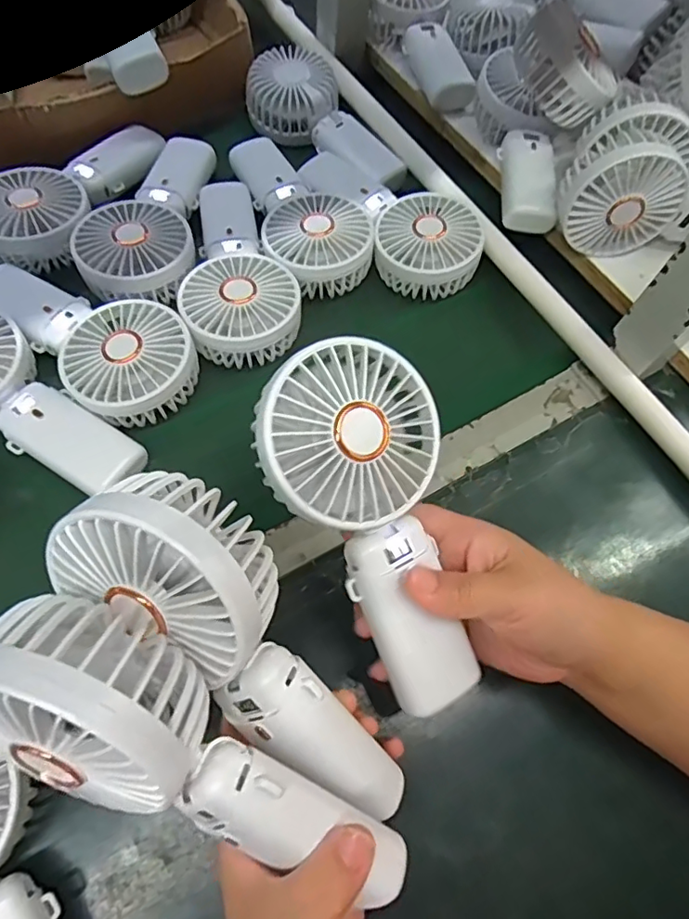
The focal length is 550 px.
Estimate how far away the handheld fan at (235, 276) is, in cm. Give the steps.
Edge pixels: (200, 192), (281, 356)
Real span ≈ 14.6 cm
Apparent span = √((281 - 200)² + (356 - 192)²) = 183 px
Distance = focal length × real span / apparent span = 550 × 14.6 / 183 = 43.9 cm
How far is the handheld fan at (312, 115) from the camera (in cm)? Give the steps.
Edge pixels: (246, 105), (406, 169)
Real span ≈ 16.3 cm
Apparent span = √((406 - 246)² + (169 - 105)²) = 172 px
Distance = focal length × real span / apparent span = 550 × 16.3 / 172 = 52.1 cm
